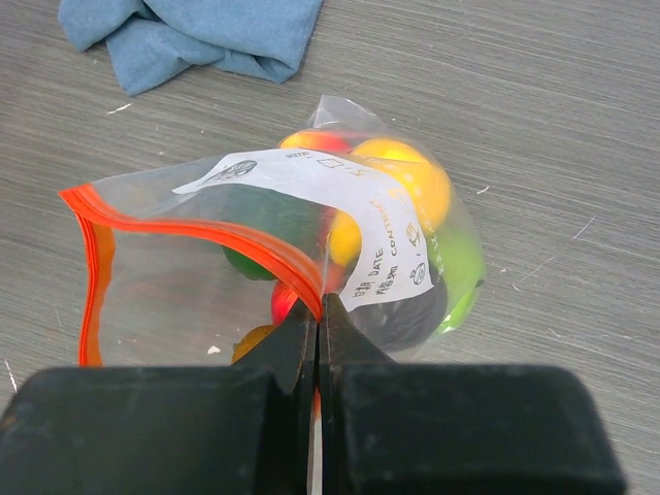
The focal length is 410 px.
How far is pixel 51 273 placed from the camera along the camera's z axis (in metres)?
0.358

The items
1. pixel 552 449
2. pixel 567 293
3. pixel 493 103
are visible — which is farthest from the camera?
pixel 493 103

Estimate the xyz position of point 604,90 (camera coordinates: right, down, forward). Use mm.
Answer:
(256, -148, 366)

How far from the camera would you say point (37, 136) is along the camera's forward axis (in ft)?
1.233

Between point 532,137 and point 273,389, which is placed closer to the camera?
point 273,389

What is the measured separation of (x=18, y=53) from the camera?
38.8cm

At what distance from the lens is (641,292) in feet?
1.120

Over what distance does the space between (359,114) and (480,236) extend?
0.151 metres

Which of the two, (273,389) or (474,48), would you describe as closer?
(273,389)

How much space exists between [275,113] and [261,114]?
0.013 metres

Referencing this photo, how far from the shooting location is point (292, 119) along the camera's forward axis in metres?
0.371

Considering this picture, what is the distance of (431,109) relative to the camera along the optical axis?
1.209 feet

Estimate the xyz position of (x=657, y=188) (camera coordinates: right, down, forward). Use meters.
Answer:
(0.293, -0.056, 0.353)

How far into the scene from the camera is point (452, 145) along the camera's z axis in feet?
1.192

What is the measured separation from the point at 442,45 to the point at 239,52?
0.188 m

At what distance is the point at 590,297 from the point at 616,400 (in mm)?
86

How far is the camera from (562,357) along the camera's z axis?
33.6cm
